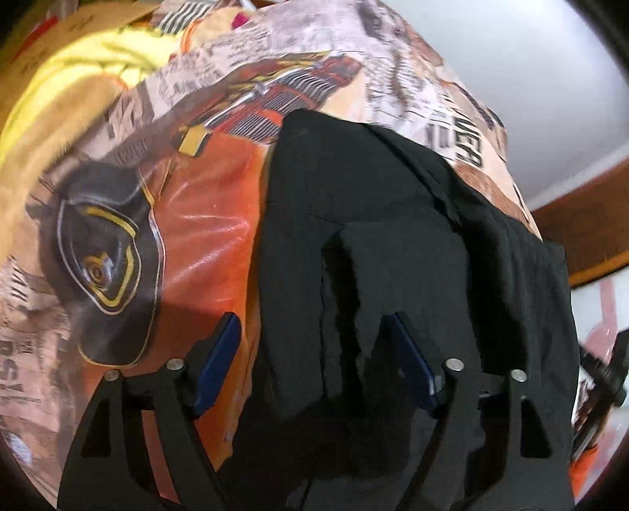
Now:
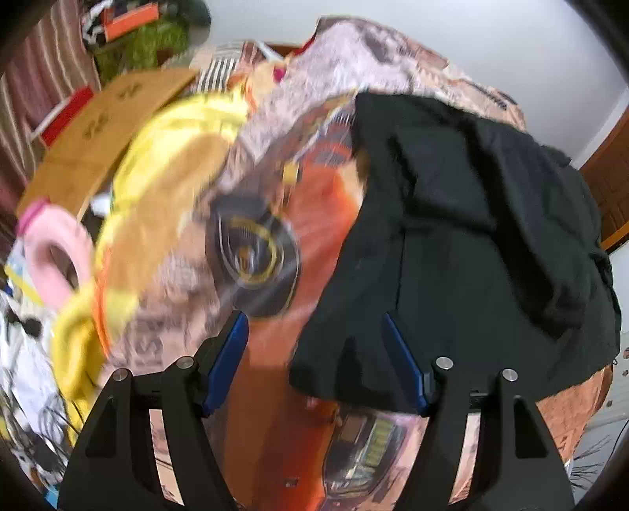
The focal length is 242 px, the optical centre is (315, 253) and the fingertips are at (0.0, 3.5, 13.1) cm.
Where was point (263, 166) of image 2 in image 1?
[163, 125]
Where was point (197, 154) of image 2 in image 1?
[68, 104]
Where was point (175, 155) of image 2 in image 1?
[46, 104]
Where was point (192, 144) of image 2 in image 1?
[70, 90]
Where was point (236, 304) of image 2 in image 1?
[84, 334]
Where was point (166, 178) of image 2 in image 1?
[24, 137]
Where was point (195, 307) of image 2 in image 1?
[41, 328]
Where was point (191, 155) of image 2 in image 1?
[61, 105]
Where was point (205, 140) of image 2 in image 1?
[87, 85]
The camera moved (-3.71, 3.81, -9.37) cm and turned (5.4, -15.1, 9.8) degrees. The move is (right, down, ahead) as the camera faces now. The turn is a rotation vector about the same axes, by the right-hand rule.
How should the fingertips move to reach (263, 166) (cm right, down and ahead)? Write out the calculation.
Same point in image 1: (163, 125)
Lens distortion: too large to triangulate
Depth ≈ 29.4 cm
Right of the camera ≈ -6.7 cm
Down from the camera ≈ -11.3 cm
Offset = (right, down, depth) - fingertips = (-6.7, -11.3, 29.4) - (0.0, 3.5, 13.1) = (-6.7, -14.8, 16.3) cm
Between the fingers? no
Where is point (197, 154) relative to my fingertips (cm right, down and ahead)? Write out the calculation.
Same point in image 1: (68, 104)
Lens distortion: too large to triangulate
Depth ≈ 21.9 cm
Right of the camera ≈ -12.5 cm
Down from the camera ≈ -10.5 cm
Offset = (right, down, depth) - fingertips = (-12.5, -10.5, 21.9) - (0.0, 3.5, 13.1) = (-12.5, -14.0, 8.8) cm
Between the fingers? no
